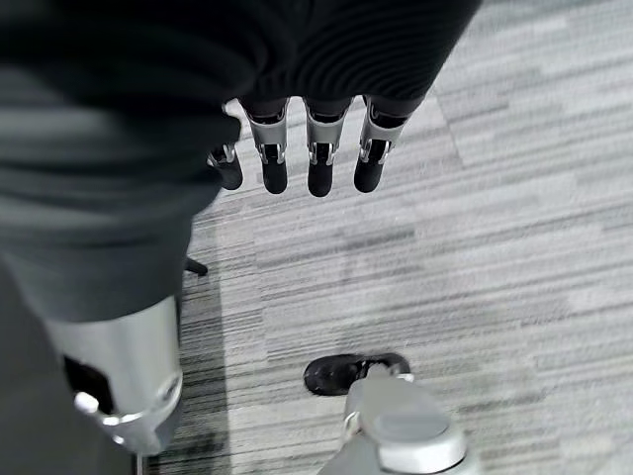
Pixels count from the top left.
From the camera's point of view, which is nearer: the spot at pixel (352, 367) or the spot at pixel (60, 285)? spot at pixel (60, 285)
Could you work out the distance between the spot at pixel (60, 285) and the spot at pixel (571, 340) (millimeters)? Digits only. 684
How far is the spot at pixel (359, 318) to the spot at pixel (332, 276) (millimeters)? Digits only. 93
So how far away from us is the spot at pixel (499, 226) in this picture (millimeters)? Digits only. 578
